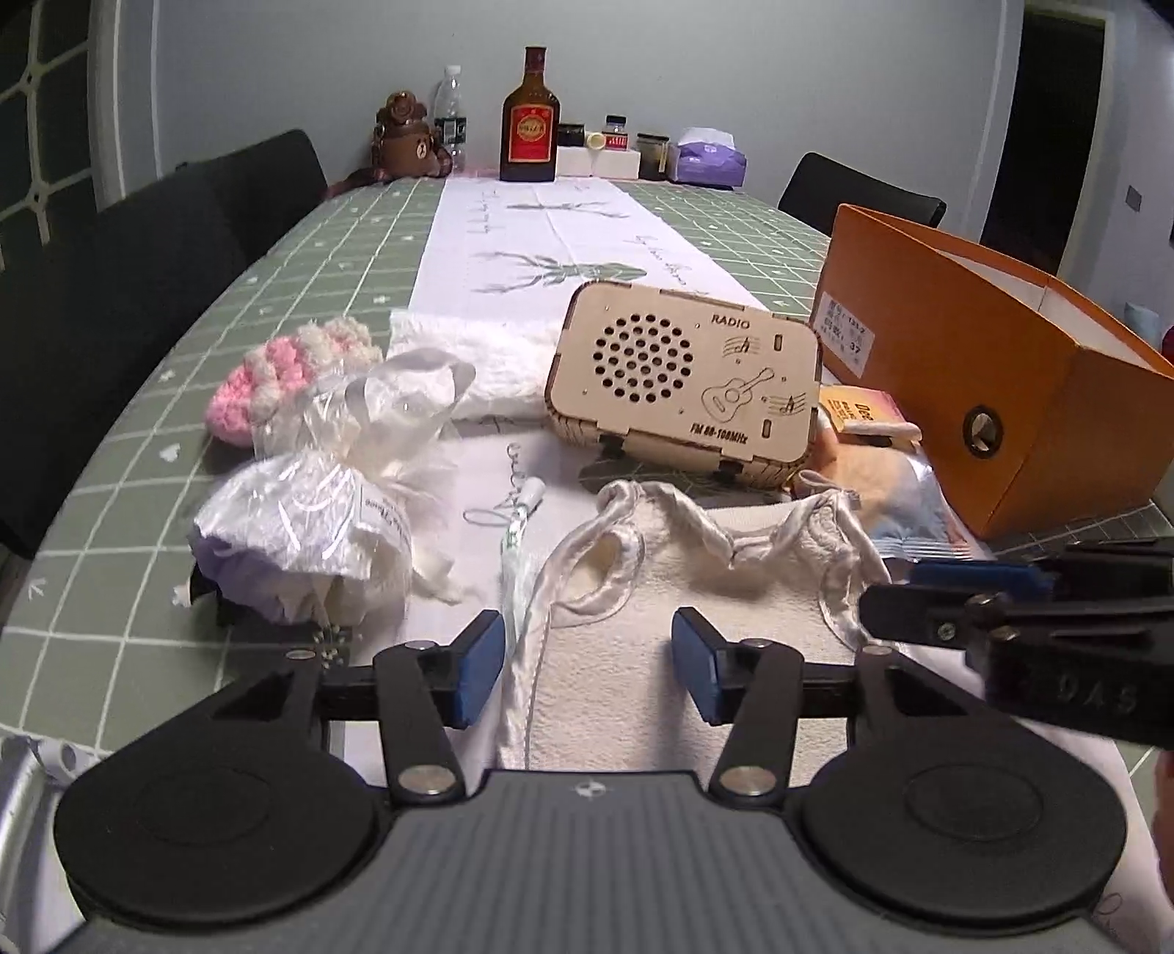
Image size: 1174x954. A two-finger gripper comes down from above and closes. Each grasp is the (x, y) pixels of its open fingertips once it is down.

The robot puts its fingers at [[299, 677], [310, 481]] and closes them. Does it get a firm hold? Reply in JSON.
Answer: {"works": false, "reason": "blocked"}

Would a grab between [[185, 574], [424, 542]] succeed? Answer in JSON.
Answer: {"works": true}

